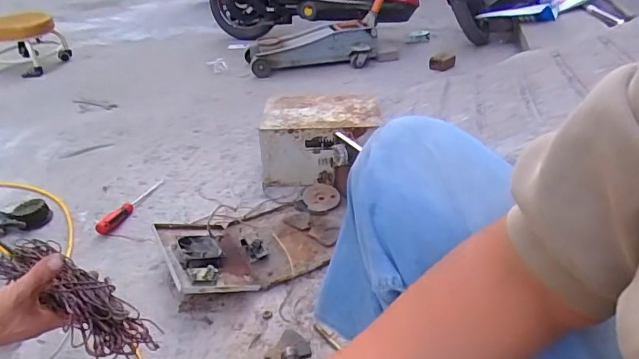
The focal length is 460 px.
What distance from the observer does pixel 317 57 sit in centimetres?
188.6

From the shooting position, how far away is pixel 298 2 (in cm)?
206.6

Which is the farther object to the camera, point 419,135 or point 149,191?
point 149,191

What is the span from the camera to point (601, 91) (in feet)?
0.852

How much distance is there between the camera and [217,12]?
2.319m

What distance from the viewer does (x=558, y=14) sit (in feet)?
6.091

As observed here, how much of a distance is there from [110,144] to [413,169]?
1200 millimetres

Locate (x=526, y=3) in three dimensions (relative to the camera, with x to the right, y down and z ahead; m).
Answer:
(0.923, -0.785, 2.056)

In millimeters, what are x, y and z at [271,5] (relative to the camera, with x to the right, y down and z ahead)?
(-219, -788, 2084)

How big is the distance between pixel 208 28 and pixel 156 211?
5.126ft

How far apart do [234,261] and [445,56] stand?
4.417 ft

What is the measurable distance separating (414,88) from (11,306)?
1414 mm

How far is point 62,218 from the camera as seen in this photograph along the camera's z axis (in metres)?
1.069

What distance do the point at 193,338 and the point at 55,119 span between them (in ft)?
3.572

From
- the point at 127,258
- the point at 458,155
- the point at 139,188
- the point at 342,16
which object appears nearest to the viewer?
the point at 458,155

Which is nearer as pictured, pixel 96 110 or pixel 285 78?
pixel 96 110

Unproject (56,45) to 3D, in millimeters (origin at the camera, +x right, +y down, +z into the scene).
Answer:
(-1107, -564, 1942)

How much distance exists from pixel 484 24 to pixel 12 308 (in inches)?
81.62

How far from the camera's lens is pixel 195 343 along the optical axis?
0.763 metres

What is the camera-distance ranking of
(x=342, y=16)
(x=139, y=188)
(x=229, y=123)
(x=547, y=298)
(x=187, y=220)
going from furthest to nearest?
(x=342, y=16) > (x=229, y=123) > (x=139, y=188) > (x=187, y=220) > (x=547, y=298)

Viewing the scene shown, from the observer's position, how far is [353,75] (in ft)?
6.155

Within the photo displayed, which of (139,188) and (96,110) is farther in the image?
(96,110)

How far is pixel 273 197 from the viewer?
1.137m
